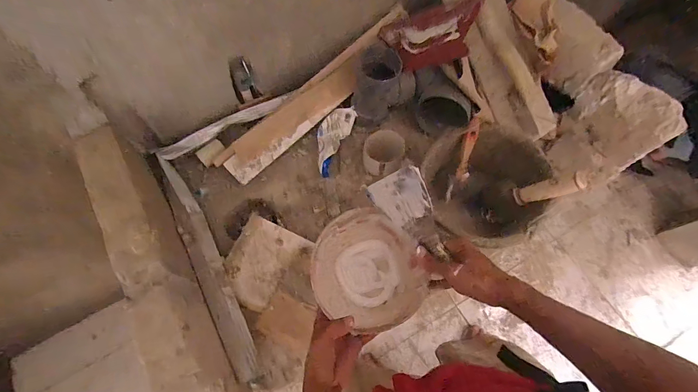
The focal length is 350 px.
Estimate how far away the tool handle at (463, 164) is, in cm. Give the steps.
Edges: (478, 115), (451, 198)
True size across the line of sight ≈ 16.7 cm
Size in pixels = √((478 − 451)² + (198 − 115)²) = 87 px
Depth = focal length × true size / size in pixels = 350 × 16.7 / 87 = 67.2 cm
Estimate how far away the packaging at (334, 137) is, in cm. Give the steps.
Edges: (353, 106), (319, 172)
True size across the line of sight ≈ 17.1 cm
Size in pixels = √((353 − 319)² + (172 − 106)²) = 74 px
Depth = focal length × true size / size in pixels = 350 × 17.1 / 74 = 80.9 cm
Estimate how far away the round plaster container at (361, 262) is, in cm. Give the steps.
Edges: (369, 206), (369, 334)
True size across the line of sight ≈ 21.5 cm
Size in pixels = 334 − 206 = 128 px
Depth = focal length × true size / size in pixels = 350 × 21.5 / 128 = 58.8 cm
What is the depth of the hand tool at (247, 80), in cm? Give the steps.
Edges: (234, 57), (253, 103)
True size across the line of sight ≈ 11.5 cm
Size in pixels = √((253 − 234)² + (103 − 57)²) = 50 px
Depth = focal length × true size / size in pixels = 350 × 11.5 / 50 = 80.5 cm
